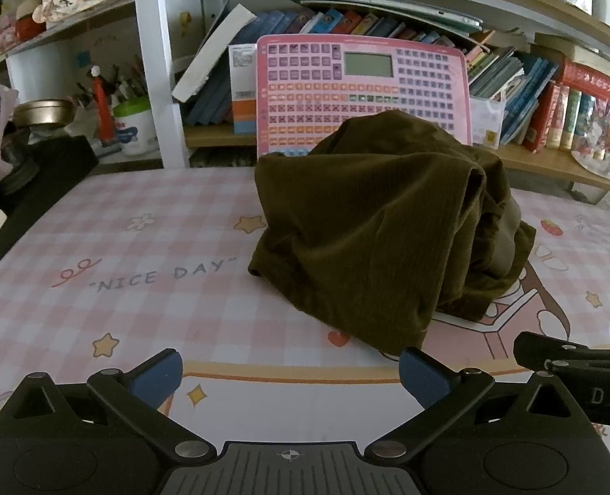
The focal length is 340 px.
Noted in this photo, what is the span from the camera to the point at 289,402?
0.649ft

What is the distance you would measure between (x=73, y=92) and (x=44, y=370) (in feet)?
2.350

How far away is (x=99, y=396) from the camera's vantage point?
70mm

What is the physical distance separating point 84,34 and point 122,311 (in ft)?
2.632

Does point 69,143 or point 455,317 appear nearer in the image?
point 455,317

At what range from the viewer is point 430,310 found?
0.196 m

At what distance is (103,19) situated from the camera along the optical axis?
478 millimetres

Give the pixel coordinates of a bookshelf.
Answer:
(561,94)

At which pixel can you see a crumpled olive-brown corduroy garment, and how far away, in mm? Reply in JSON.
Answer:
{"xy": [380, 225], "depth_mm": 204}

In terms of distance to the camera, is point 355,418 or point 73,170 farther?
point 73,170

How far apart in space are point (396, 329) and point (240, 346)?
0.111m

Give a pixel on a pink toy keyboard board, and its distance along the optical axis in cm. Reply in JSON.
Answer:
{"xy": [361, 90], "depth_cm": 41.9}

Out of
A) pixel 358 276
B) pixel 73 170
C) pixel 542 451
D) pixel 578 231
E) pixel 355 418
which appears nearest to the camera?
pixel 542 451

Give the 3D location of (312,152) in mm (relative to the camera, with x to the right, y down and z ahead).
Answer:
(8, -89, 306)

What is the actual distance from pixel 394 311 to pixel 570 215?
0.419 meters

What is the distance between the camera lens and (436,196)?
0.178m

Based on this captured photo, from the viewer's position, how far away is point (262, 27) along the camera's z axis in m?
0.434

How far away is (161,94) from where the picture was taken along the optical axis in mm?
420

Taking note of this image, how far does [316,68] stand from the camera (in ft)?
1.354

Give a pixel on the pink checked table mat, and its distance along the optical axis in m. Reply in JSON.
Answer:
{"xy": [147, 274], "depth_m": 0.296}

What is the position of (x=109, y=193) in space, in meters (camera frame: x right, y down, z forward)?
(-0.293, -0.085, 0.438)
